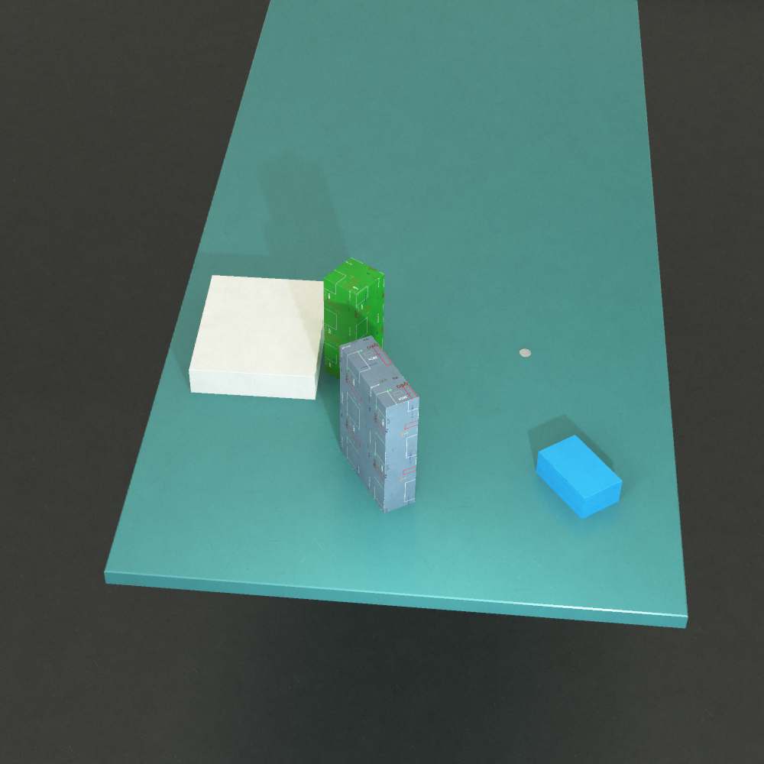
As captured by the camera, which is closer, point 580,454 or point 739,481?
point 580,454

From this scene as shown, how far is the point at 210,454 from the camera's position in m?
2.401

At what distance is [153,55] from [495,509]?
10.550 ft

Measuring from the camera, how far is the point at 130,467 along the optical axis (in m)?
3.654

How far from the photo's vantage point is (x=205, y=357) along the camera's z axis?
2.495 metres

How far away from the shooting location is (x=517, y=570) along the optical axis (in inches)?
87.83

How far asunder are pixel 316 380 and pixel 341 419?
0.532 ft

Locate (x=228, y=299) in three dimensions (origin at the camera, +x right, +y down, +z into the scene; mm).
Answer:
(-268, -145, 2609)

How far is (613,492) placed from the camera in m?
2.311

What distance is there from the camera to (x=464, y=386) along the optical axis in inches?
99.52

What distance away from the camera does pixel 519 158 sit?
303.7 cm

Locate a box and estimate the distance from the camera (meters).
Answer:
(578, 477), 2.308 meters

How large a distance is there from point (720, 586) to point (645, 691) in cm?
35.9

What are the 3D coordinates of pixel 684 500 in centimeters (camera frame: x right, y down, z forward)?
(73.0, 28.7, 359.9)

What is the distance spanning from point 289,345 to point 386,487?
0.370 meters

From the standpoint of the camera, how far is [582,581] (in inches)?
87.26

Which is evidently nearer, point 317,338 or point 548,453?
point 548,453

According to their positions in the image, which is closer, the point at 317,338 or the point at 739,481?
the point at 317,338
